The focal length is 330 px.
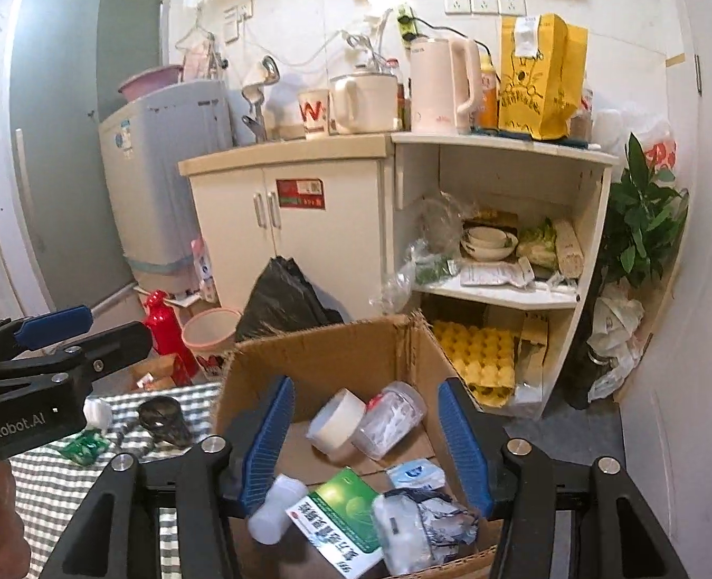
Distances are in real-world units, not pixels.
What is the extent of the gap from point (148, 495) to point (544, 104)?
2.557 feet

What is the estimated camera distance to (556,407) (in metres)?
0.897

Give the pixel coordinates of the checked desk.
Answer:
(55, 476)

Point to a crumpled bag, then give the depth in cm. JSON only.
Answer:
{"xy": [419, 522], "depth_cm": 19.2}

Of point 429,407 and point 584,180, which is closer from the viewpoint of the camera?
point 429,407

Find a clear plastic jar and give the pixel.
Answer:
[388, 419]

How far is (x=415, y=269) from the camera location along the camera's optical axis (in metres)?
0.748

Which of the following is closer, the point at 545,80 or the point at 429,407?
the point at 429,407

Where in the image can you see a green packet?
[82, 447]

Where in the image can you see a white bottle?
(274, 509)

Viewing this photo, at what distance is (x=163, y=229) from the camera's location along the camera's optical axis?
3.309 feet

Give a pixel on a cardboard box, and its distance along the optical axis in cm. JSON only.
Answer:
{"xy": [323, 360], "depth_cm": 38.1}

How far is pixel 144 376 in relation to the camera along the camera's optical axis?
83.0cm

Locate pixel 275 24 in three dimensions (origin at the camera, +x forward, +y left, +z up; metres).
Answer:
(0.952, 0.329, 1.058)

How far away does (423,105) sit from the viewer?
655 millimetres

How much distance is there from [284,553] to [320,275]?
71.0 centimetres

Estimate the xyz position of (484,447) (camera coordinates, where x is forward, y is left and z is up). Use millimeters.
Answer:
(72, -33, -40)

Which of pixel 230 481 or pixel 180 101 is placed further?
pixel 180 101

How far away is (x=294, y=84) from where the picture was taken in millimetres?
1061

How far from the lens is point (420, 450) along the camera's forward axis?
0.366 meters

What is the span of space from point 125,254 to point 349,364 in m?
1.340

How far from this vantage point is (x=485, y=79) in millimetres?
699

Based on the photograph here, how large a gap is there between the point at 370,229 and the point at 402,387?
0.453 metres
